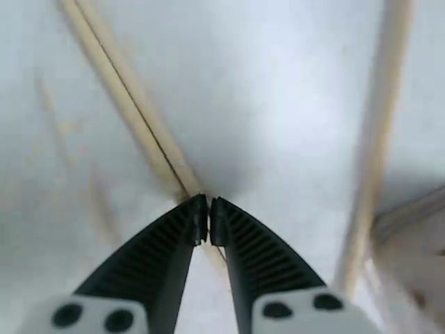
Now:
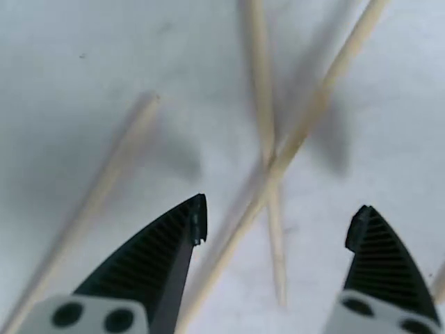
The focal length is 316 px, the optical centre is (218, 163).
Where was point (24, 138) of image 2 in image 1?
out of view
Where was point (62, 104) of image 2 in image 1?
out of view
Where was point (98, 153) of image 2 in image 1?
out of view
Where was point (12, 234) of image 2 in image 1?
out of view
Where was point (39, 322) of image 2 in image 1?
on the gripper
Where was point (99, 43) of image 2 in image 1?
out of view
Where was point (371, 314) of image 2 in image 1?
on the gripper
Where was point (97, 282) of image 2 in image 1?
on the gripper
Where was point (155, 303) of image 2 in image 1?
on the gripper
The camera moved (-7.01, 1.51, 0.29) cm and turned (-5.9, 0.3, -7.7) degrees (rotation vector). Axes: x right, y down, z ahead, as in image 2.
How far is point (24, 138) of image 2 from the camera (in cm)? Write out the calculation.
Match in image 1: out of view, so can't triangulate
Depth ≈ 12.9 cm
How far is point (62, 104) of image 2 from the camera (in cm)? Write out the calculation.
Match in image 1: out of view, so can't triangulate
Depth ≈ 12.5 cm
